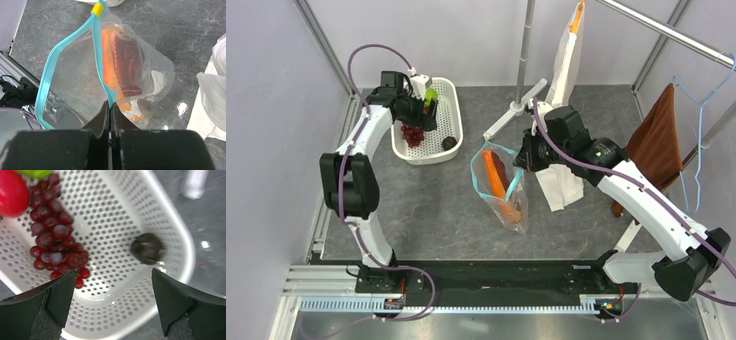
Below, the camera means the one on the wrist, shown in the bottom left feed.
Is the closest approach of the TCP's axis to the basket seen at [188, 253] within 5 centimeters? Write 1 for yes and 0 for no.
0
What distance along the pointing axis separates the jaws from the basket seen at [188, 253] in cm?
5.1 centimeters
